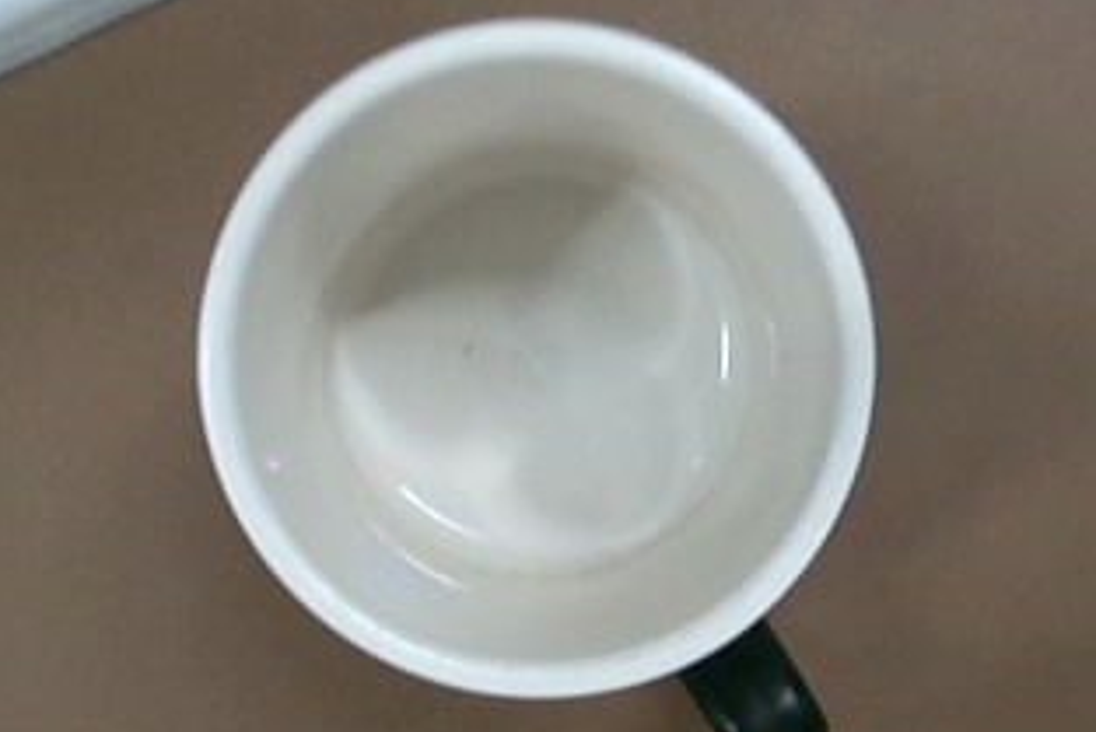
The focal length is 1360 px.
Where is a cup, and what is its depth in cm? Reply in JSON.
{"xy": [537, 327], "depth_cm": 26.3}
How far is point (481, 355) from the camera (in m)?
0.262
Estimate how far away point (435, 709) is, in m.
0.270
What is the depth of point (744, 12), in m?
0.280
